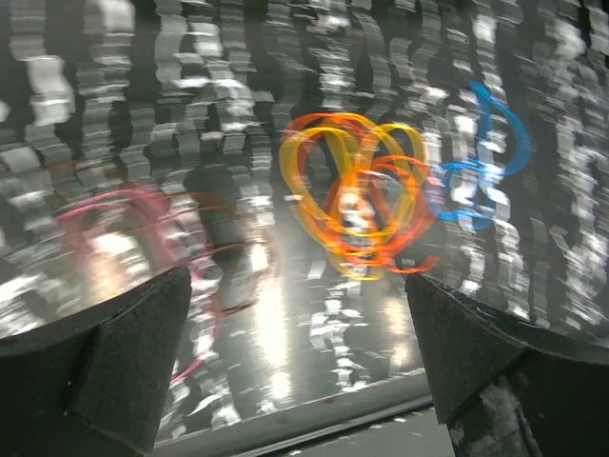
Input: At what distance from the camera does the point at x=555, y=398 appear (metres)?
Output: 0.066m
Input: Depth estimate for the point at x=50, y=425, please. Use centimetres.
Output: 6.5cm
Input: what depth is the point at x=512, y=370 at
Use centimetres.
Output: 7.9cm
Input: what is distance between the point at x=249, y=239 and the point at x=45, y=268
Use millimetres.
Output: 163mm
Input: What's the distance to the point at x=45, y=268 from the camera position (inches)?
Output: 11.4in
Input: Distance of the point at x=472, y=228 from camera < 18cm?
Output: No
